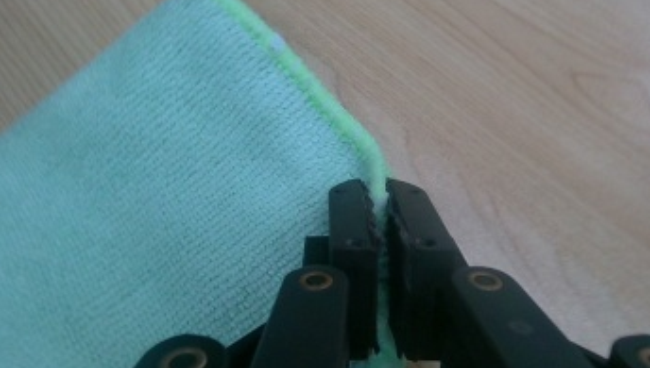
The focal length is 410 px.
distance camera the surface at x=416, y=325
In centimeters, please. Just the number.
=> 7.1
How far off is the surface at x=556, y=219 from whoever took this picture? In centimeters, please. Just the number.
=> 11.0
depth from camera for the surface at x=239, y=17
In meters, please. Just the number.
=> 0.106
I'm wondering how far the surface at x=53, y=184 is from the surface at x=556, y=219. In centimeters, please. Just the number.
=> 13.0
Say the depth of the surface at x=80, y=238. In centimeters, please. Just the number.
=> 9.6
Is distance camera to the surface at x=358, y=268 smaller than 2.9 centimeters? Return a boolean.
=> false
